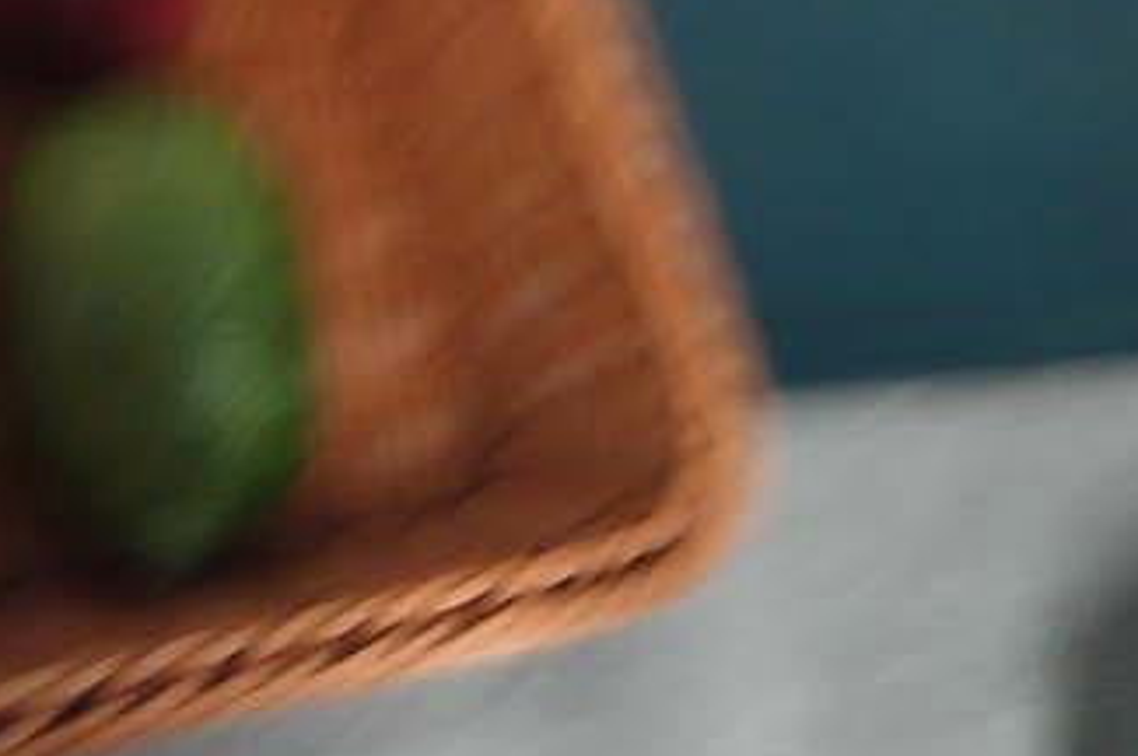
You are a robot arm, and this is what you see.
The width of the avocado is 5 cm.
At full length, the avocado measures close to 8 cm.
